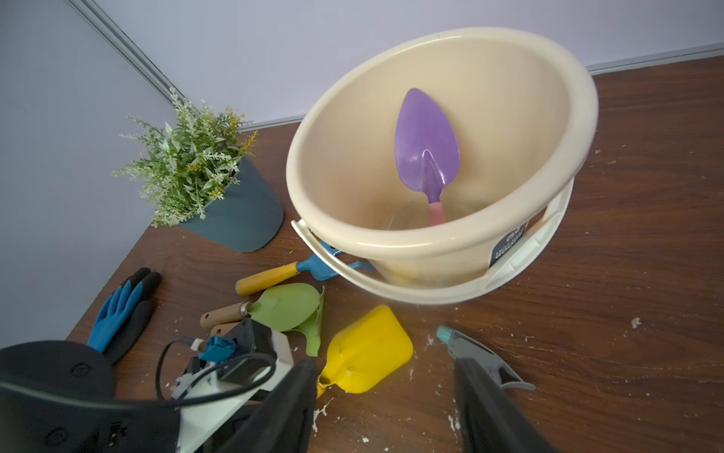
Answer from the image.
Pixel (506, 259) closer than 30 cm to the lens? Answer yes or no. Yes.
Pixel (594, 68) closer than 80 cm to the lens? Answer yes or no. Yes.
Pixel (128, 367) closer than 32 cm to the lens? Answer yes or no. No.
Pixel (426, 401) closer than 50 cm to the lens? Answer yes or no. Yes.
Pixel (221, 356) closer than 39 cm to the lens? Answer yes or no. Yes.
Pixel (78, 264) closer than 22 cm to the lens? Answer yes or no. No.
